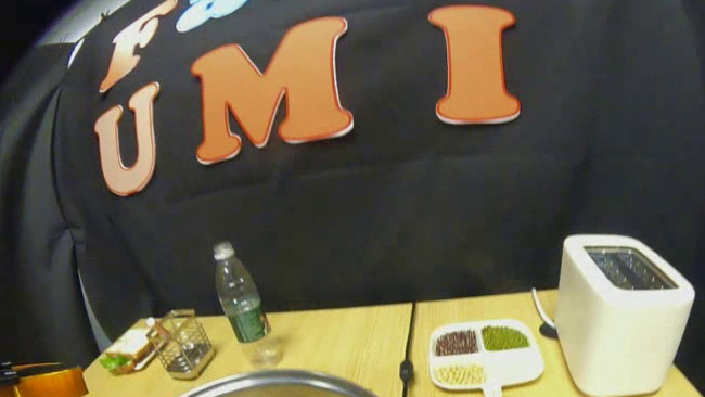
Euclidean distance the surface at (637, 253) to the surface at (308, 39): 731 mm
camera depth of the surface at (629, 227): 562 mm
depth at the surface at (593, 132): 564 mm
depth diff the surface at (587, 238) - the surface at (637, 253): 74 mm
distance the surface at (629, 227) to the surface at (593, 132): 246 mm
